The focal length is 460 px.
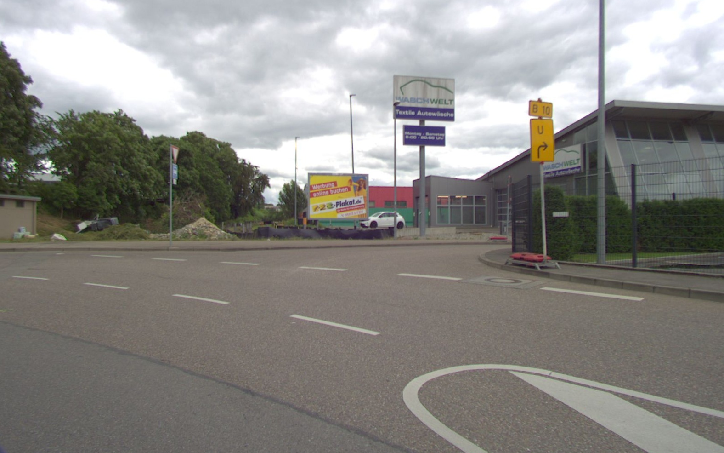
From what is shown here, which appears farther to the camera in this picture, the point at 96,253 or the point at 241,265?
the point at 96,253

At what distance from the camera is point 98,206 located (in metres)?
52.4

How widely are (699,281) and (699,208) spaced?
1053cm

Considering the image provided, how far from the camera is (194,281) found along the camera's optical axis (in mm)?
9876

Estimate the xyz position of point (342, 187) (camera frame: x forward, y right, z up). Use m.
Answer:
(28.41, -1.23, 2.35)

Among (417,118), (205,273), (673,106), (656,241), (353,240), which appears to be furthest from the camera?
(673,106)

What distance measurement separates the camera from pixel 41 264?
14316 mm

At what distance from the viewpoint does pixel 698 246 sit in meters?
16.1

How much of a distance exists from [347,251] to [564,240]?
9.10 meters

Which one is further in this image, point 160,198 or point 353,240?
point 160,198

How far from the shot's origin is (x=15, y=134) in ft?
135

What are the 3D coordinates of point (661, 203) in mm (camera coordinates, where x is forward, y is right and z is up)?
(16256, 10348, 808)

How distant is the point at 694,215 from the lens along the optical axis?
638 inches

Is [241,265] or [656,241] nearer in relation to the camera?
[241,265]

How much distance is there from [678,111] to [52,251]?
40976 millimetres

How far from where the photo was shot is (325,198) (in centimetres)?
2819

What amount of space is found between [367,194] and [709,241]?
56.2 feet

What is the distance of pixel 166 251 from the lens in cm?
1836

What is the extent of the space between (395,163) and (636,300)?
20120mm

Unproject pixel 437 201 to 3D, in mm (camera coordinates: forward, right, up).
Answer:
(49875, 8117, 2635)

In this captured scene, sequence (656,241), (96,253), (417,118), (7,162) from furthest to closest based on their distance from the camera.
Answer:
(7,162) > (417,118) > (96,253) > (656,241)

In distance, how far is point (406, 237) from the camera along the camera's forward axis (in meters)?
28.4

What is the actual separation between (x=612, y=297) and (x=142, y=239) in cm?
2299
